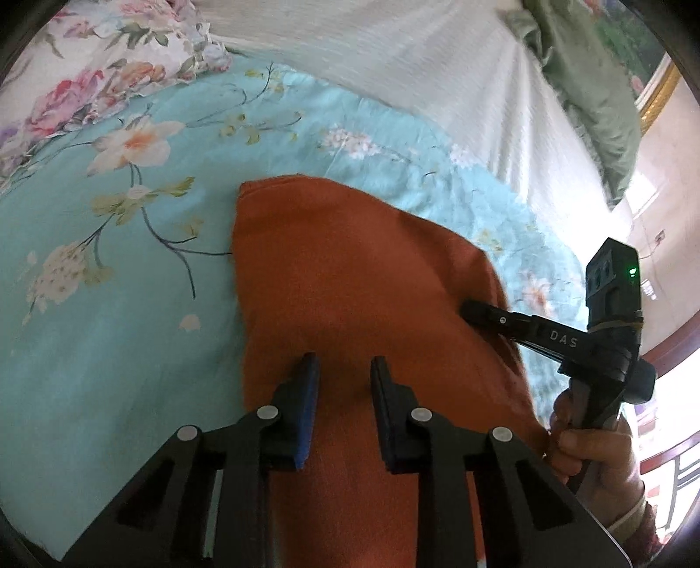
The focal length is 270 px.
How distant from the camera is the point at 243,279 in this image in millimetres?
141

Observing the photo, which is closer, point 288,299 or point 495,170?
point 288,299

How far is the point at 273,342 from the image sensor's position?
0.395 feet

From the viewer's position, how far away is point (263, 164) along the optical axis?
0.669 feet

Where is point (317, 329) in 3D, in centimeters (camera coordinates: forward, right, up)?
(12.4, -1.3, -1.6)

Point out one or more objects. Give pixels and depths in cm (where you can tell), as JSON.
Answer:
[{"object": "turquoise floral bed sheet", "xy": [110, 328]}, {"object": "rose-print pillow", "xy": [88, 74]}, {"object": "orange-brown garment", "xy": [350, 280], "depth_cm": 14.8}, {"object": "green cloth", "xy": [591, 96]}, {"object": "white ribbed blanket", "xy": [416, 57]}]

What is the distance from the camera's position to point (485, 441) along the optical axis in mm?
66

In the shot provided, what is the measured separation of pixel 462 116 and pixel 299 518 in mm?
514

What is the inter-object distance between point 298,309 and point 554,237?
2.185ft

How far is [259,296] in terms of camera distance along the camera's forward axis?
13.4 centimetres

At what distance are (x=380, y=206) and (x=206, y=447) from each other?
0.653ft

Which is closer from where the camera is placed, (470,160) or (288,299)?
(288,299)

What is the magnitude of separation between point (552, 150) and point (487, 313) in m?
0.456

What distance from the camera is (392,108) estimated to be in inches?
13.76

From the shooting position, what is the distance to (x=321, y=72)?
1.004ft

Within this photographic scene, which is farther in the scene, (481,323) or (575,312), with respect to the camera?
(575,312)

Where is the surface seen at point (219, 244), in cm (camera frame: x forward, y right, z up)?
(15.5, -7.9, 3.1)

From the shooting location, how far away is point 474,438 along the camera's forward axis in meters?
0.068
